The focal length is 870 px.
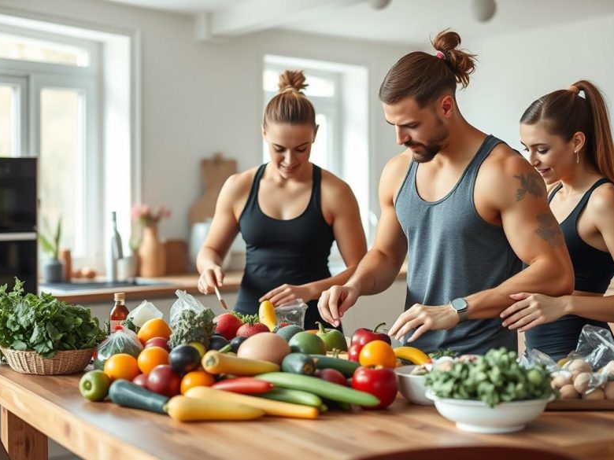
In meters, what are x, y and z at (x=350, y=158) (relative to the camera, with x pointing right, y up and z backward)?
(0.32, 0.53, -6.43)

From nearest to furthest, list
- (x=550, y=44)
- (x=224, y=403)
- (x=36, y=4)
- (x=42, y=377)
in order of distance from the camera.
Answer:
1. (x=224, y=403)
2. (x=42, y=377)
3. (x=36, y=4)
4. (x=550, y=44)

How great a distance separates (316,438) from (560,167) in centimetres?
130

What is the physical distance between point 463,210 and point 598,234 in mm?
457

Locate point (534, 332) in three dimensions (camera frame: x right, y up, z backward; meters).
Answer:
(0.63, -0.29, -2.43)

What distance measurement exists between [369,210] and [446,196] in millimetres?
4165

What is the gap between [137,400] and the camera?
1.71 m

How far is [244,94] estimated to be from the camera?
559cm

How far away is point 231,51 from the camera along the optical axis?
18.1 ft

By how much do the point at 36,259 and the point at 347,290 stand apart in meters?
2.48

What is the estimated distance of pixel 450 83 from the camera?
2.19 metres

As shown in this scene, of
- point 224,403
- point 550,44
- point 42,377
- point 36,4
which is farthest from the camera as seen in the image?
point 550,44

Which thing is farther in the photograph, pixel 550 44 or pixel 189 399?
pixel 550 44

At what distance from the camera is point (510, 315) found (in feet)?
6.68

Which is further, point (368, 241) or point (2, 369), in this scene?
point (368, 241)

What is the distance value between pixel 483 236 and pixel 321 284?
29.4 inches

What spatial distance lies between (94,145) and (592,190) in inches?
142

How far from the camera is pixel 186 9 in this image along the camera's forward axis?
5.12 meters

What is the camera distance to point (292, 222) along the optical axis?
301cm

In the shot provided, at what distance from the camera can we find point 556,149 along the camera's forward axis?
242 cm

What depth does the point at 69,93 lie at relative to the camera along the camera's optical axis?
520 cm

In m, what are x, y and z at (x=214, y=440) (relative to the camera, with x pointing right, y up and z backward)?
(-0.16, -0.36, -1.48)
